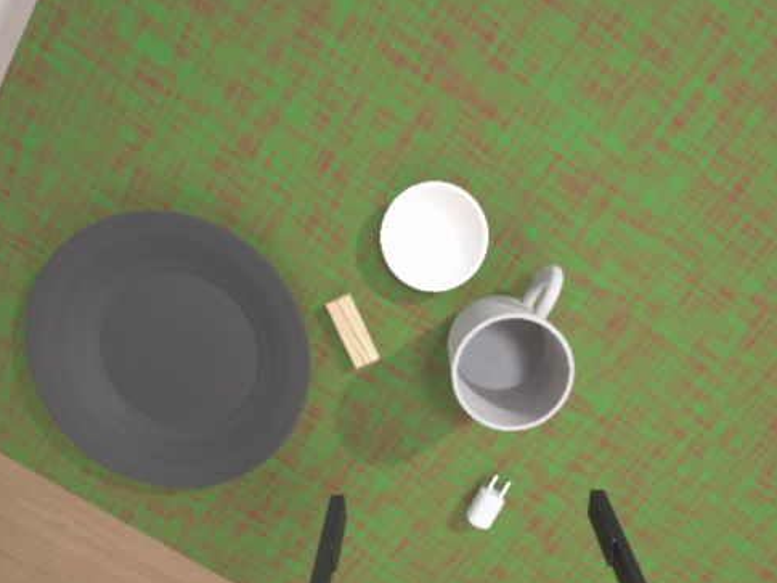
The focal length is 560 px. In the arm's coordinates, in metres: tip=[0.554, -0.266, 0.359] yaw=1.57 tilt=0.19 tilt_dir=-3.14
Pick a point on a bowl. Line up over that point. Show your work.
Bowl: pixel (434, 236)
Where the gripper would land: (442, 323)
Offset right in the picture ≈ -0.006 m
Offset up in the picture ≈ 0.072 m
Picture right, in the arm's axes = (cos(yaw), sin(yaw)) = (cos(1.57), sin(1.57)) = (0.001, 1.000)
Picture up, in the arm's axes = (-sin(yaw), cos(yaw)) = (-1.000, 0.001)
Move = offset right · picture right + offset up · picture up = -0.006 · (0.001, 1.000) + 0.072 · (-1.000, 0.001) = (-0.072, -0.006) m
Target = tip + move = (0.554, -0.266) + (-0.072, -0.006) = (0.482, -0.272) m
Distance to move = √((-0.072)² + (-0.006)²) = 0.072 m
Lined up to begin with (within 0.02 m)? 0.072 ≥ 0.02, so no
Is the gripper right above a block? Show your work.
Block: pixel (352, 331)
Where the gripper would land: (442, 323)
Offset right in the picture ≈ -0.075 m
Offset up in the picture ≈ -0.003 m
Picture right, in the arm's axes = (cos(yaw), sin(yaw)) = (cos(1.57), sin(1.57)) = (0.001, 1.000)
Picture up, in the arm's axes = (-sin(yaw), cos(yaw)) = (-1.000, 0.001)
Move = offset right · picture right + offset up · picture up = -0.075 · (0.001, 1.000) + (-0.003) · (-1.000, 0.001) = (0.003, -0.075) m
Target = tip + move = (0.554, -0.266) + (0.003, -0.075) = (0.557, -0.341) m
Distance to move = √(0.003² + (-0.075)²) = 0.075 m
Lined up (within 0.02 m)? 0.075 ≥ 0.02, so no
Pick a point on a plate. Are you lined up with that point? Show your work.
Plate: pixel (167, 349)
Where the gripper would land: (442, 323)
Offset right in the picture ≈ -0.236 m
Offset up in the picture ≈ -0.016 m
Picture right, in the arm's axes = (cos(yaw), sin(yaw)) = (cos(1.57), sin(1.57)) = (0.001, 1.000)
Picture up, in the arm's axes = (-sin(yaw), cos(yaw)) = (-1.000, 0.001)
Move = offset right · picture right + offset up · picture up = -0.236 · (0.001, 1.000) + (-0.016) · (-1.000, 0.001) = (0.016, -0.236) m
Target = tip + move = (0.554, -0.266) + (0.016, -0.236) = (0.570, -0.502) m
Distance to move = √(0.016² + (-0.236)²) = 0.237 m
Lined up (within 0.02 m)? 0.237 ≥ 0.02, so no
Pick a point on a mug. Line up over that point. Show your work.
Mug: pixel (511, 357)
Where the gripper would land: (442, 323)
Offset right in the picture ≈ 0.058 m
Offset up in the picture ≈ -0.031 m
Picture right, in the arm's axes = (cos(yaw), sin(yaw)) = (cos(1.57), sin(1.57)) = (0.001, 1.000)
Picture up, in the arm's axes = (-sin(yaw), cos(yaw)) = (-1.000, 0.001)
Move = offset right · picture right + offset up · picture up = 0.058 · (0.001, 1.000) + (-0.031) · (-1.000, 0.001) = (0.031, 0.058) m
Target = tip + move = (0.554, -0.266) + (0.031, 0.058) = (0.585, -0.208) m
Distance to move = √(0.031² + 0.058²) = 0.066 m
Lined up to begin with (within 0.02 m)? 0.066 ≥ 0.02, so no
